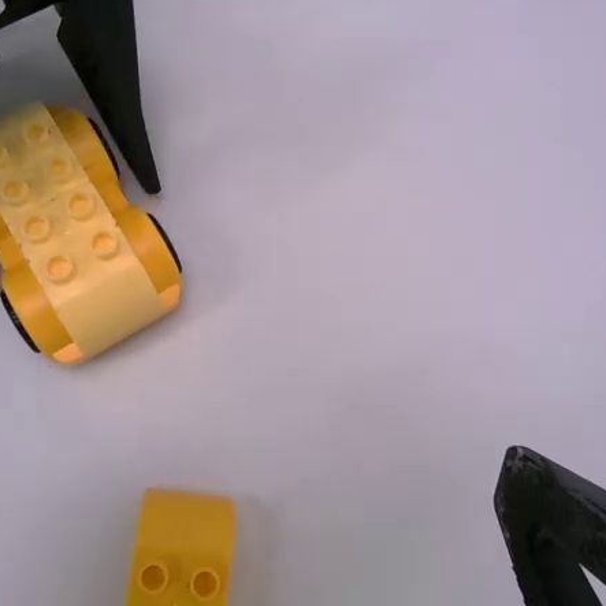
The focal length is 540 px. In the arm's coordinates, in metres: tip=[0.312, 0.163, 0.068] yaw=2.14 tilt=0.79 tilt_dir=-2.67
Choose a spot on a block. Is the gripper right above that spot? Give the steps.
Block: pixel (182, 541)
Where the gripper would land: (211, 475)
Offset right in the image ~ -0.010 m
Offset up in the image ~ -0.020 m
Image right, in the arm's axes = (cos(yaw), sin(yaw)) = (cos(2.14), sin(2.14)) = (-0.539, 0.842)
Image up, in the arm's axes = (-sin(yaw), cos(yaw)) = (-0.842, -0.539)
Move = offset right * image right + offset up * image up = -0.010 * (-0.539, 0.842) + (-0.020) * (-0.842, -0.539) = (0.022, 0.002) m
Target = tip + move = (0.312, 0.163) + (0.022, 0.002) = (0.334, 0.165) m
Distance to move = sqrt(0.022**2 + 0.002**2) = 0.022 m
Lined up (within 0.02 m)? 0.022 >= 0.02, so no
